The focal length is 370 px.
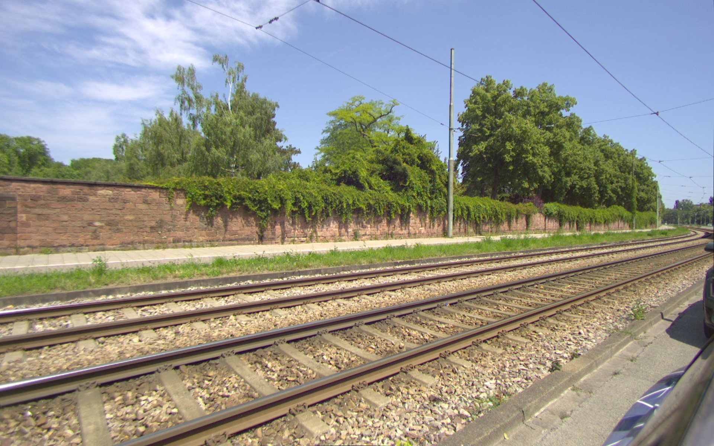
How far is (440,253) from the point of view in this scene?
13.1 m

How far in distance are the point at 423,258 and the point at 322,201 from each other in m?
6.19

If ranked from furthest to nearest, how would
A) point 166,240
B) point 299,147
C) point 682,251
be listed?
point 299,147, point 682,251, point 166,240

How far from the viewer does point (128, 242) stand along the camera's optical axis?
39.4 feet

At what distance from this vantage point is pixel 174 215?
12879 millimetres

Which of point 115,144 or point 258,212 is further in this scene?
point 115,144

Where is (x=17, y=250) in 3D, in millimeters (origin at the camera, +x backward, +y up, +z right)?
(-10260, -847, -9306)

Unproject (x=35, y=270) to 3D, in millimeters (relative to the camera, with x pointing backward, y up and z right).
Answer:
(-7794, -1043, -6697)

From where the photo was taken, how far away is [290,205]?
15.2 meters

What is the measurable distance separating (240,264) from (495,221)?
23.9 m

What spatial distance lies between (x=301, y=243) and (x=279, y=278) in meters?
7.03

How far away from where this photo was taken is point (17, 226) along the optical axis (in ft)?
33.8

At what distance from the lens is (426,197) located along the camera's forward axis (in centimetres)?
2194

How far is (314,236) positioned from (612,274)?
36.4 feet

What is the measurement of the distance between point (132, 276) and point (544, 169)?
122 ft

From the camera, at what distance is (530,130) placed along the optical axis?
113ft

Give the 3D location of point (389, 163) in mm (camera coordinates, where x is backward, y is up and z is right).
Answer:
(-21181, 3045, 2113)

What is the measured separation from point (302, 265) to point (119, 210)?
6.70 metres

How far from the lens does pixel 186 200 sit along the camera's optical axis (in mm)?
13131

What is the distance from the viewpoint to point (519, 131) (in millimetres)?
34913

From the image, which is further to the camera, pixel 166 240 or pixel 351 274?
pixel 166 240

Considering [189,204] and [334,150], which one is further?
[334,150]

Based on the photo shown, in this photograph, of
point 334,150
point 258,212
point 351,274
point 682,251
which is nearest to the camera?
point 351,274
